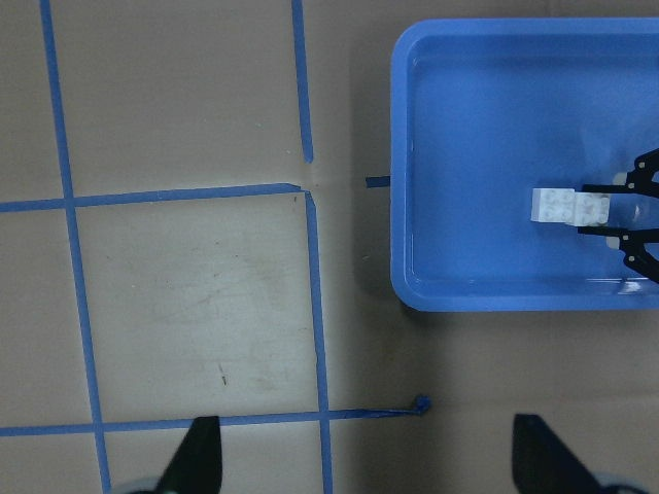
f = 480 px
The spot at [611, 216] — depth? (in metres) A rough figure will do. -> 0.47 metres.
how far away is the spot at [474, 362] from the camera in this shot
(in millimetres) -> 493 millimetres.
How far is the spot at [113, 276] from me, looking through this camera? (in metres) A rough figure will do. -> 0.48 metres.
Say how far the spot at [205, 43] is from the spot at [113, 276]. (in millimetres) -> 247 millimetres.
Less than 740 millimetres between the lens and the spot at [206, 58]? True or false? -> True.
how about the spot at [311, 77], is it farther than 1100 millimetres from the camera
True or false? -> False.
